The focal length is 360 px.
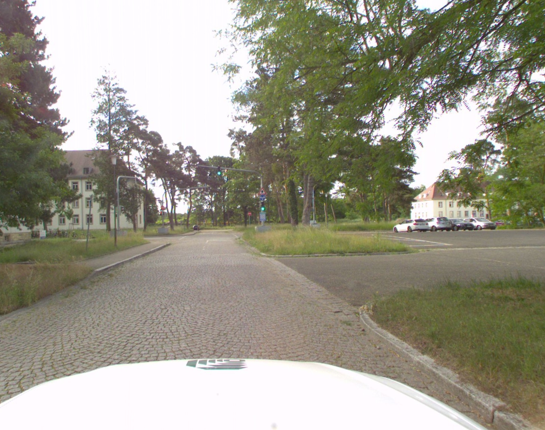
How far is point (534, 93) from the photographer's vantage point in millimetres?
3221

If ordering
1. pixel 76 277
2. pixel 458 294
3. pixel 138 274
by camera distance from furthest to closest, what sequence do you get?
pixel 138 274 > pixel 76 277 > pixel 458 294

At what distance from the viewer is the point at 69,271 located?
9368 millimetres

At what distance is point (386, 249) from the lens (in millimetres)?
17555

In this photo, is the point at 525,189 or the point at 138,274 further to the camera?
the point at 138,274

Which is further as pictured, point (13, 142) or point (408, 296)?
point (13, 142)

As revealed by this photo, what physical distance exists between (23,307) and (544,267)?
45.7 feet

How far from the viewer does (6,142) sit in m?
9.10

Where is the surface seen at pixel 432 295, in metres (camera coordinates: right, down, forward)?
(2.59, 1.35, 6.63)

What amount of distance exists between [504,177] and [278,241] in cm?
1363

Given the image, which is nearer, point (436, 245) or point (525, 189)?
point (525, 189)

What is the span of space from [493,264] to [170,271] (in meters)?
10.0

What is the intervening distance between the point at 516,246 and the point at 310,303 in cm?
1623

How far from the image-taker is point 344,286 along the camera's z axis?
8816mm

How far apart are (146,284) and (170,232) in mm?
45720

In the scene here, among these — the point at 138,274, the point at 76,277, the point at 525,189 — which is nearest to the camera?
the point at 525,189

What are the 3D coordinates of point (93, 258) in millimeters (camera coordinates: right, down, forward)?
(-7950, 1894, 14758)

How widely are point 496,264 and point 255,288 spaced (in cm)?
813

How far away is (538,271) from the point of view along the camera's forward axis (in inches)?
439

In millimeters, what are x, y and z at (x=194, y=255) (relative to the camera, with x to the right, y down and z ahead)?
(-3785, 1898, 16443)

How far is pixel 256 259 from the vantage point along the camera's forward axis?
15264 mm

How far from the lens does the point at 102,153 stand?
46149mm

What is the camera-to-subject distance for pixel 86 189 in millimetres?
70695
